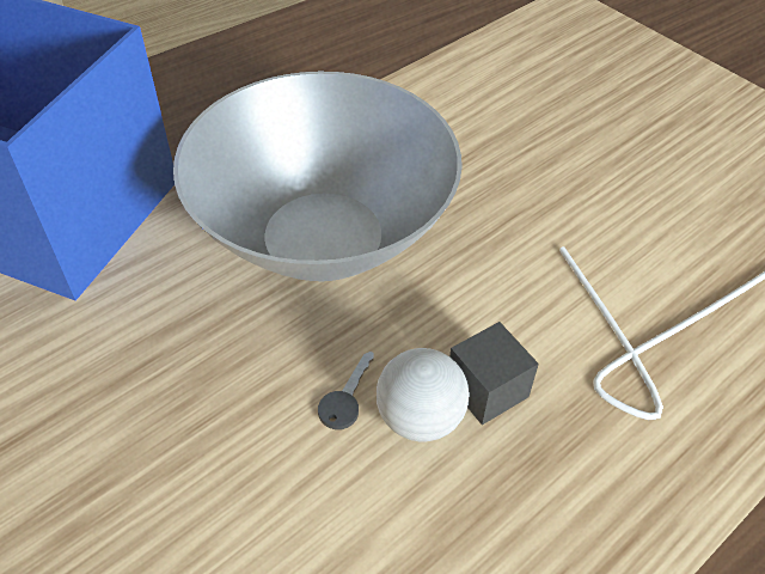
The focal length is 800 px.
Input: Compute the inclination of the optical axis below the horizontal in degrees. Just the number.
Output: 50
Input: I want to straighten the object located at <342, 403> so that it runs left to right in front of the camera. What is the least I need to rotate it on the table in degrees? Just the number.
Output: 74
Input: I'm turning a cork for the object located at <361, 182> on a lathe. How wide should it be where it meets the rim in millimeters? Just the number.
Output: 141
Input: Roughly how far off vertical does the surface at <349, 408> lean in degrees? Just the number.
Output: 90
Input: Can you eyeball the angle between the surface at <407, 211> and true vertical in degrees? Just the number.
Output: 37
